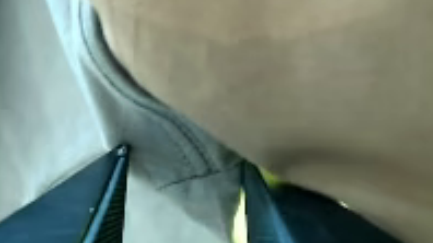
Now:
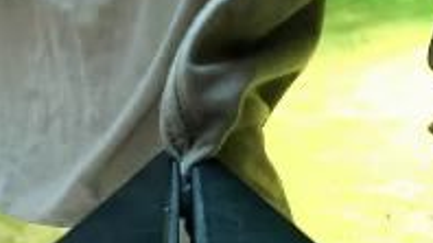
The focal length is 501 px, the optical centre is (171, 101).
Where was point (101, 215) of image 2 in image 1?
on the gripper
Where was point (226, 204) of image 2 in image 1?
on the gripper
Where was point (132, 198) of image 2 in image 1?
on the gripper
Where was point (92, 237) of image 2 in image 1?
on the gripper
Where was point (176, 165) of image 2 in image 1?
on the gripper
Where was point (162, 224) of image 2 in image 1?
on the gripper
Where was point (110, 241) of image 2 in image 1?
on the gripper
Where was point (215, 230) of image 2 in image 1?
on the gripper
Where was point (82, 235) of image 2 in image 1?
on the gripper
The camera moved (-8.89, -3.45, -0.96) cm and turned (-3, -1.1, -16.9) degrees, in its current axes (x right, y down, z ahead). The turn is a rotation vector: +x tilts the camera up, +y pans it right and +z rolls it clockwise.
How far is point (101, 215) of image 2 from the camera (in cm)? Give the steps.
In image 1: it moves with the camera, so can't triangulate
Estimated depth ≈ 11.3 cm
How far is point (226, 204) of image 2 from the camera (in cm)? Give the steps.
In image 1: it moves with the camera, so can't triangulate
Estimated depth ≈ 12.0 cm
